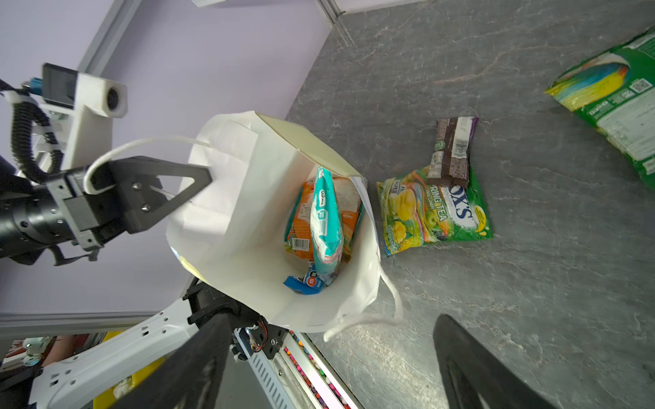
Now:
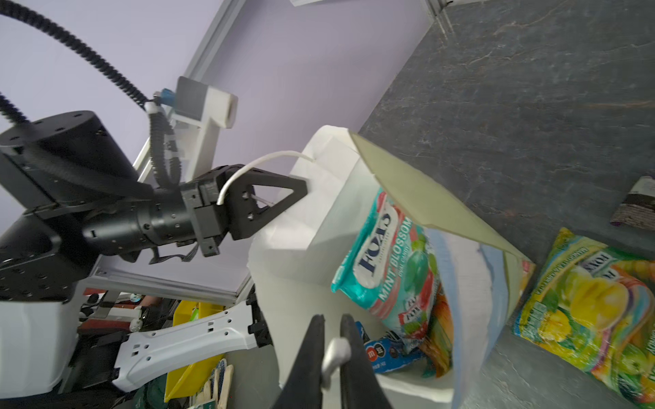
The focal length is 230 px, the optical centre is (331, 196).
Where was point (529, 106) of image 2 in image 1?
[402, 87]
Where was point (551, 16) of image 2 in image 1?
[409, 22]
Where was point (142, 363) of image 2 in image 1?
[65, 389]
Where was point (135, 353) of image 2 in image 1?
[54, 382]
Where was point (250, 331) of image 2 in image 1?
[190, 322]
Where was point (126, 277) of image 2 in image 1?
[20, 320]
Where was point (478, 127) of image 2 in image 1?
[372, 107]
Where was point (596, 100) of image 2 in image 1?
[438, 78]
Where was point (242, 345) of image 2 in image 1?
[184, 338]
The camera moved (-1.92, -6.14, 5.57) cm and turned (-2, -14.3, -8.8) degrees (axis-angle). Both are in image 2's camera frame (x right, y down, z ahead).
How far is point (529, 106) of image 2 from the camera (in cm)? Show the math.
Same point in image 1: (402, 87)
Lens distortion: small, but non-square pixels can throw off triangulation
Depth by eye ≈ 36.3 cm
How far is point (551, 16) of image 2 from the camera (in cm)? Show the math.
Same point in image 1: (409, 22)
Lens distortion: small, but non-square pixels can throw off triangulation
Depth by eye ≈ 39.3 cm
